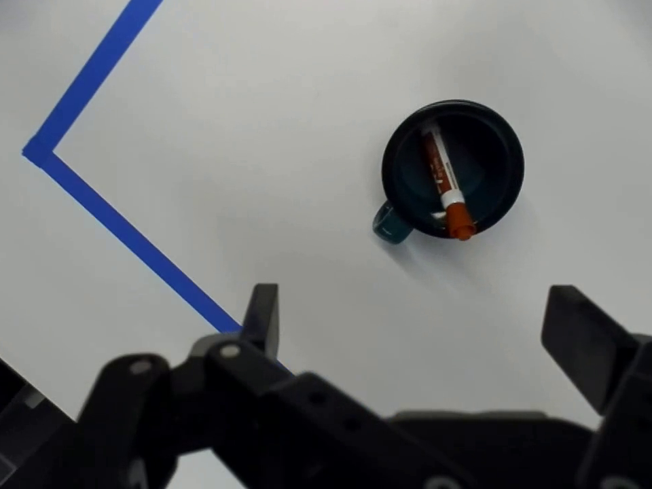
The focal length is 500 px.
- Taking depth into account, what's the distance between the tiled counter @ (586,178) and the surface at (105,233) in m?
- Can't see any tiled counter
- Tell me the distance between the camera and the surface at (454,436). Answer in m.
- 0.091 m
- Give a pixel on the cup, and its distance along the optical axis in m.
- (492,162), 0.408 m
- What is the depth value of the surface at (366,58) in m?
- 0.444 m
